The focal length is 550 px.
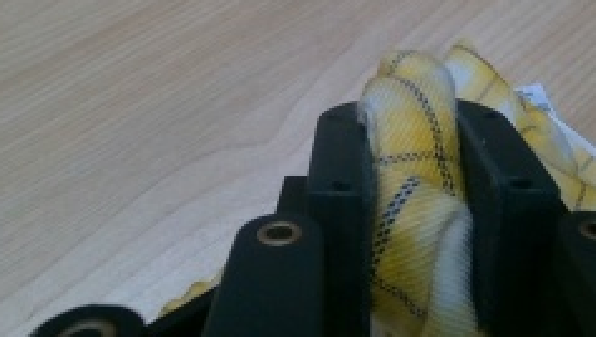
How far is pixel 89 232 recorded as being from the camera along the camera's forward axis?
0.22 m

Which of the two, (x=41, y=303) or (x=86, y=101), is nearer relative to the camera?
(x=41, y=303)

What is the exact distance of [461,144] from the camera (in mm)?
90

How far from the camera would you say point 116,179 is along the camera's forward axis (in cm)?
22.4

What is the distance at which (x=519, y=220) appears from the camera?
2.69 inches

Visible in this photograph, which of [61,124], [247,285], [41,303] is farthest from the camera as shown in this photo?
[61,124]

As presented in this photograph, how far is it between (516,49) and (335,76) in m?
0.09

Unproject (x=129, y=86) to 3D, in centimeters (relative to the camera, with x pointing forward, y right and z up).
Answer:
(23.6, -7.1, 3.5)

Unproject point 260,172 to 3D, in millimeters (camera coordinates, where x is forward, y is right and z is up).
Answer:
(224, -15, -1)

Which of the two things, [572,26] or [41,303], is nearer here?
[41,303]

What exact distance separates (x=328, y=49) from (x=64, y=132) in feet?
0.38

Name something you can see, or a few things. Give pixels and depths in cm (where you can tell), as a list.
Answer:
- white label [539, 96]
- cloth [416, 192]: 8.3 cm

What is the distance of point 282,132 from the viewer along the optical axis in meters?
0.23

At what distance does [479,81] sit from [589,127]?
2.59 inches

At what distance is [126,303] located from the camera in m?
0.21

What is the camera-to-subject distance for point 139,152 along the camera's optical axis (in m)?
0.23

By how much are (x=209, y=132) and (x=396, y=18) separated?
9.9 cm

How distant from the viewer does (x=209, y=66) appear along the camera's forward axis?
23.8cm
